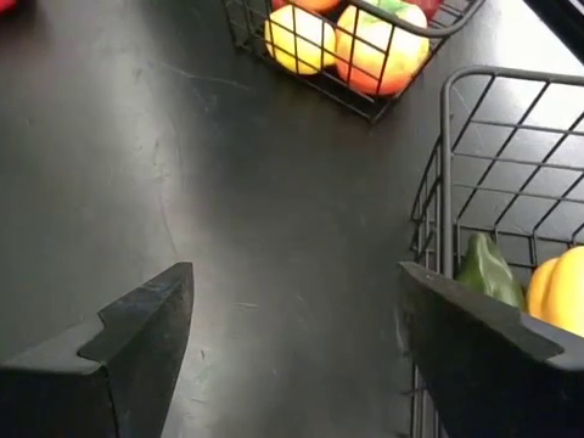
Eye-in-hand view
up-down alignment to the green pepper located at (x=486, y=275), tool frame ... Down by 0.067 meters.
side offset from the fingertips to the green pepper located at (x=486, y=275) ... Right by 0.129 meters.
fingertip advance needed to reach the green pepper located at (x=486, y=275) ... 0.127 meters.
